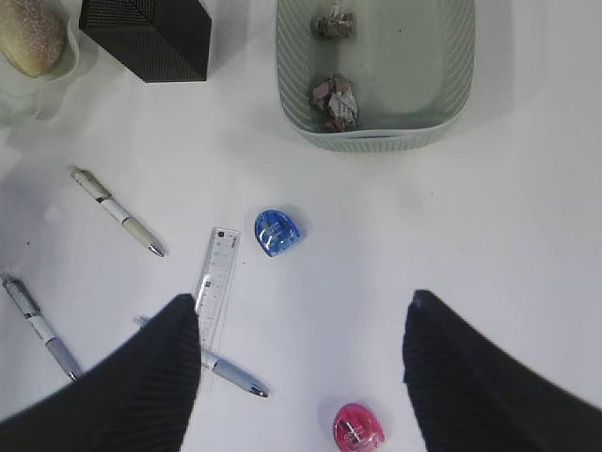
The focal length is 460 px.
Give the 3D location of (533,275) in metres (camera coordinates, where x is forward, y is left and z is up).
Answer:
(0.393, -0.195, -0.057)

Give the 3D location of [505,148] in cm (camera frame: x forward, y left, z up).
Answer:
(41.5, -18.1, 5.3)

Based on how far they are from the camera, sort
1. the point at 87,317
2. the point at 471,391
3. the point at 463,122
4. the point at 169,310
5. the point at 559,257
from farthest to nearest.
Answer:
the point at 87,317
the point at 463,122
the point at 559,257
the point at 169,310
the point at 471,391

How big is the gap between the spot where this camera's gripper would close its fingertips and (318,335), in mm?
313

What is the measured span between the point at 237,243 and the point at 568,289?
294mm

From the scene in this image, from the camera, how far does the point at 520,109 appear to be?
41.8 cm

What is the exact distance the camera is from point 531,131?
16.26 inches

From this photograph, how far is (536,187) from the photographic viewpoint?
1.327ft

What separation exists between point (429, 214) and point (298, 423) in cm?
22.0

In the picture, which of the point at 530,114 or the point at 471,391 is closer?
the point at 471,391

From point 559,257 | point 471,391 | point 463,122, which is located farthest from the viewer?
point 463,122

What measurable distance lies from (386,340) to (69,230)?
343mm

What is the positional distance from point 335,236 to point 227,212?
111 mm

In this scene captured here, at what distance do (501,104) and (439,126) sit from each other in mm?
122

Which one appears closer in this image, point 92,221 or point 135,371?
point 135,371

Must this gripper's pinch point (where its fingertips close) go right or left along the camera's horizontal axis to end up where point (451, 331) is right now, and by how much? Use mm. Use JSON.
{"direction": "right", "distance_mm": 31}

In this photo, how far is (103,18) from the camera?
0.40m

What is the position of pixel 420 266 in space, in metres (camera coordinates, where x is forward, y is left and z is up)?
(0.412, -0.105, -0.052)

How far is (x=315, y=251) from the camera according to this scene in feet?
1.42

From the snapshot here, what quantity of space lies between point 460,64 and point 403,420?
0.31 metres

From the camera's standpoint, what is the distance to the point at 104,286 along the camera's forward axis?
18.56 inches

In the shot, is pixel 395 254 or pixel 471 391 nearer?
pixel 471 391

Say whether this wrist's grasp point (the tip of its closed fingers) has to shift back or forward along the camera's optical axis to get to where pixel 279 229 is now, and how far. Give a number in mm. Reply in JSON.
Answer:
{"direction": "forward", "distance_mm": 306}

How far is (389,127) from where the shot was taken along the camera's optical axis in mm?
438

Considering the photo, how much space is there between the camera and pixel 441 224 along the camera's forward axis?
0.41 meters

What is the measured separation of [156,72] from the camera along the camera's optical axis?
47.3 cm

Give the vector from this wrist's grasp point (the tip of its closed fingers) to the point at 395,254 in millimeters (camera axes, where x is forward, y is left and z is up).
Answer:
(298, -85, -17)
